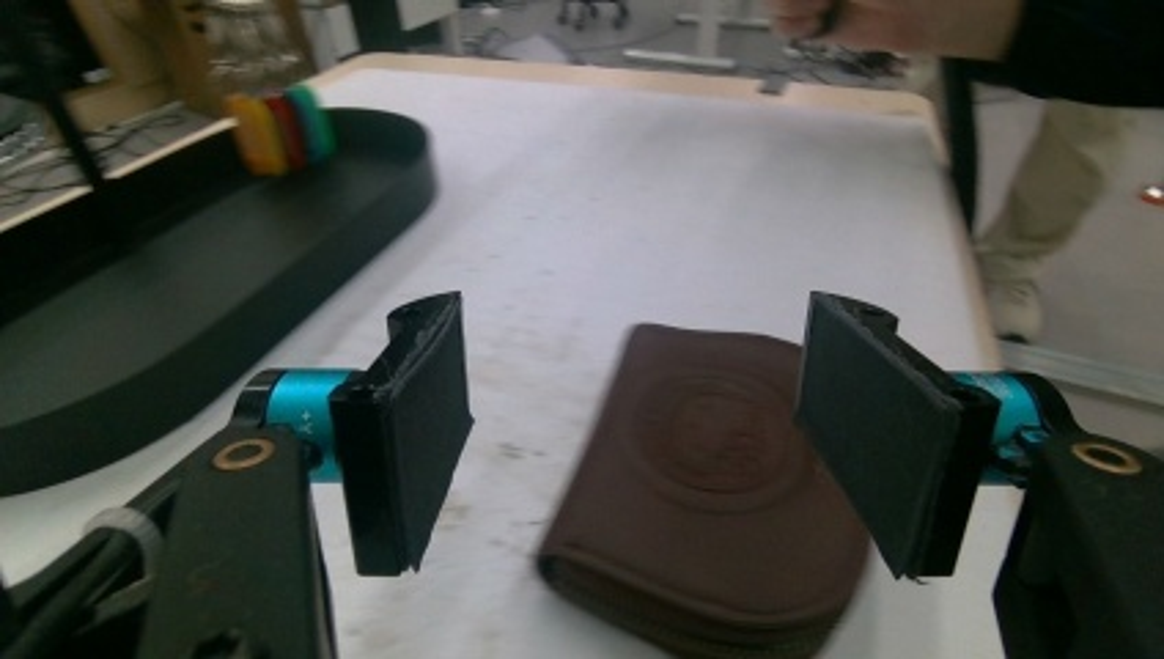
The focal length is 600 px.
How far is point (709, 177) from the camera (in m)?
0.376
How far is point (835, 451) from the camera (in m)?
0.097
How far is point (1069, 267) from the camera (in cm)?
138.9
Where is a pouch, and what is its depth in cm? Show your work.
Position in the image: (728, 481)
Opposite edges: (591, 438), (867, 555)
Apparent size = √((867 - 591)² + (555 - 438)²) = 300 px
Real size ≈ 8.0 cm
Depth = focal length × real size / apparent size = 600 × 8.0 / 300 = 16.0 cm
